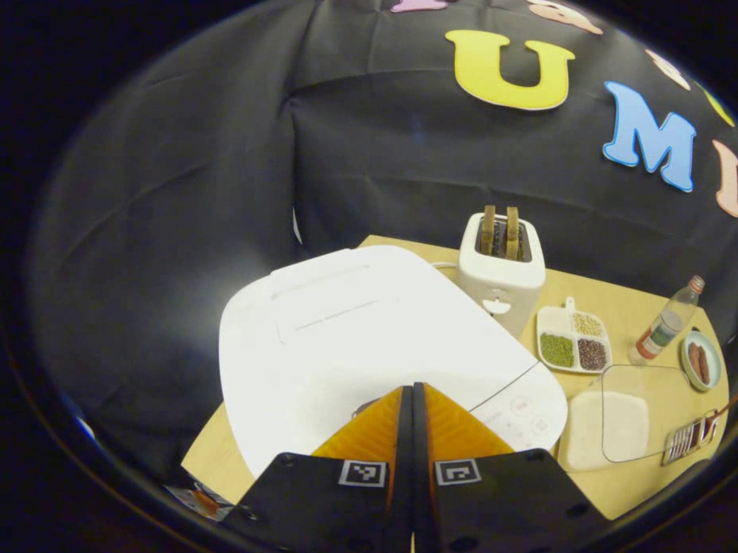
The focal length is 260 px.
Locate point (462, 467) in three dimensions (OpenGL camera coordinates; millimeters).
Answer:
(27, -72, -57)

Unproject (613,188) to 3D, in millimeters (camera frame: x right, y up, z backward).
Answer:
(641, 284, -401)

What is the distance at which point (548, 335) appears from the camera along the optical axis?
0.41 meters

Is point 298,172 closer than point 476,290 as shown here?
No

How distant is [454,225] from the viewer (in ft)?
2.38

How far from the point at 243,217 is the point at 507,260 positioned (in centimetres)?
74.6

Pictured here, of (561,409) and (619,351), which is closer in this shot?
(561,409)

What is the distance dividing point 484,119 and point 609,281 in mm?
701

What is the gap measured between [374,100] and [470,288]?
65.1 centimetres

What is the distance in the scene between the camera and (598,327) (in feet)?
1.27

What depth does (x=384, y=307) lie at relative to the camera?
0.26 metres

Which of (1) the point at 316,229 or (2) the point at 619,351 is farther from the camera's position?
(1) the point at 316,229

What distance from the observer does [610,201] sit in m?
0.43

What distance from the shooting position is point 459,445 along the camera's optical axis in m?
0.08

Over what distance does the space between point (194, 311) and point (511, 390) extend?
87.0 centimetres

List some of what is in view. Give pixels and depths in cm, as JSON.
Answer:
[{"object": "rice cooker", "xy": [344, 342], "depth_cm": 22.7}]

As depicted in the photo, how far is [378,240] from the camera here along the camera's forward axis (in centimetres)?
82.2

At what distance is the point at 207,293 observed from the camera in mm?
711
